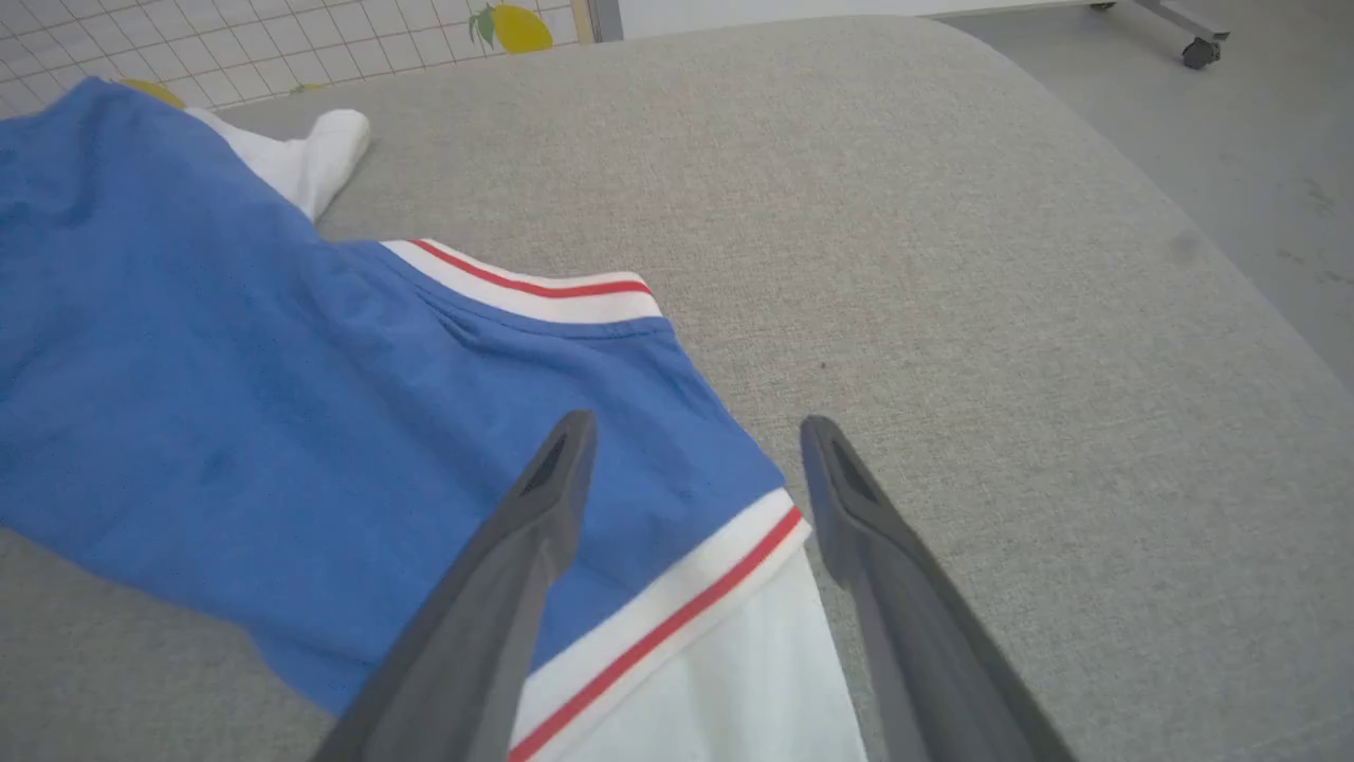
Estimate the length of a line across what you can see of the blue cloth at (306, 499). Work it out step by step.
Physical span: about 13.0 cm
Edge pixels: (249, 631), (407, 266)
Span in pixels = sqrt((407 - 249)^2 + (631 - 266)^2) = 398 px
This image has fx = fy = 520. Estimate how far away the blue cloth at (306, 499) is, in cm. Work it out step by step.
Distance from the camera = focal length * physical span / span in pixels = 520 * 13.0 / 398 = 17.0 cm
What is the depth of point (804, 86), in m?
0.302
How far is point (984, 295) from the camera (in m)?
0.208
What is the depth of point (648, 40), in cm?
34.6
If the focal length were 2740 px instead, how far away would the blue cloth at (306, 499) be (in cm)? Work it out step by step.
Distance from the camera = focal length * physical span / span in pixels = 2740 * 13.0 / 398 = 89.5 cm
